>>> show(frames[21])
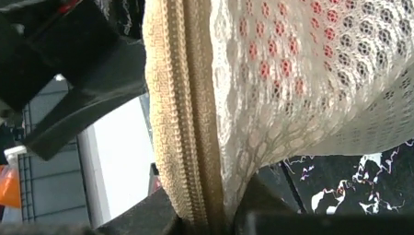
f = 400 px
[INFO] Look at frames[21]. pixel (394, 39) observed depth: 10.0 cm.
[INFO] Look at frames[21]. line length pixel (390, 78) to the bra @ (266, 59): 3.9 cm.
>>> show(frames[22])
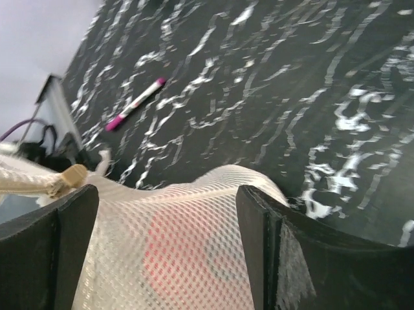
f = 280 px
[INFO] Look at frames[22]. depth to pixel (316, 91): 28.6 cm.
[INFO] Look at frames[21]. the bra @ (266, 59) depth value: 8.9 cm.
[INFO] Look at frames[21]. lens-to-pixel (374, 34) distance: 10.1 cm.
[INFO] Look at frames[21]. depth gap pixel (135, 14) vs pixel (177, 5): 40.6 cm.
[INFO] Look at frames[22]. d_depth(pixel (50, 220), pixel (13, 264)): 2.2 cm.
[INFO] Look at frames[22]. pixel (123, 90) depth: 48.9 cm.
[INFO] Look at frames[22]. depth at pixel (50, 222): 8.9 cm.
